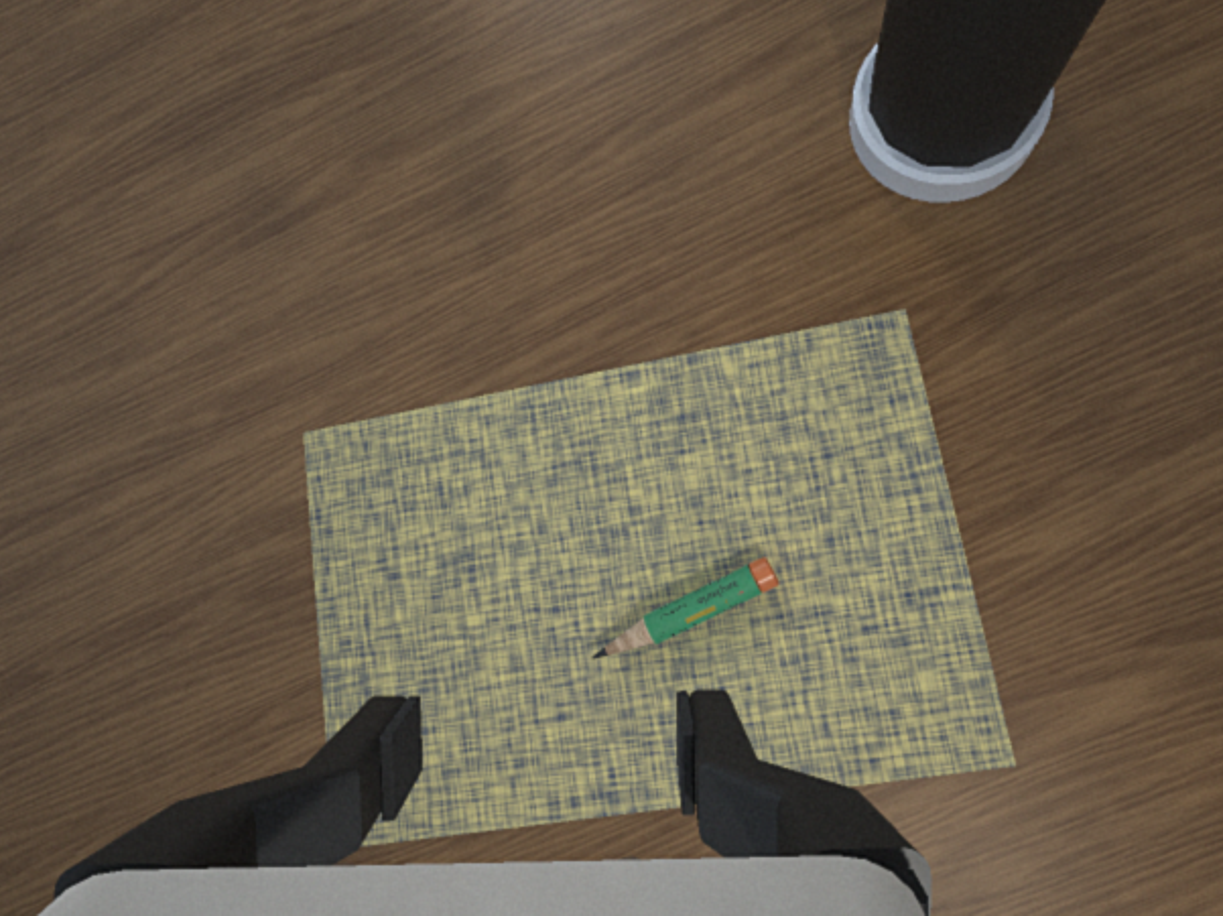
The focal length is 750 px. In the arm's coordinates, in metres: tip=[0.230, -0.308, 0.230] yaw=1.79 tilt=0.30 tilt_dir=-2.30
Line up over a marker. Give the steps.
Marker: pixel (695, 608)
Spot straight below the gripper: (675, 633)
Error right in the picture ≈ 0.010 m
Error up in the picture ≈ 0.011 m
Picture right, in the arm's axes = (cos(yaw), sin(yaw)) = (cos(1.79), sin(1.79)) = (-0.217, 0.976)
Picture up, in the arm's axes = (-sin(yaw), cos(yaw)) = (-0.976, -0.217)
Move = error right · picture right + error up · picture up = 0.010 · (-0.217, 0.976) + 0.011 · (-0.976, -0.217) = (-0.013, 0.007) m
Goal = tip + move = (0.230, -0.308) + (-0.013, 0.007) = (0.217, -0.301) m
Length of the move = √((-0.013)² + 0.007²) = 0.015 m
Lined up before moving (within 0.02 m)? 0.015 < 0.02, so yes
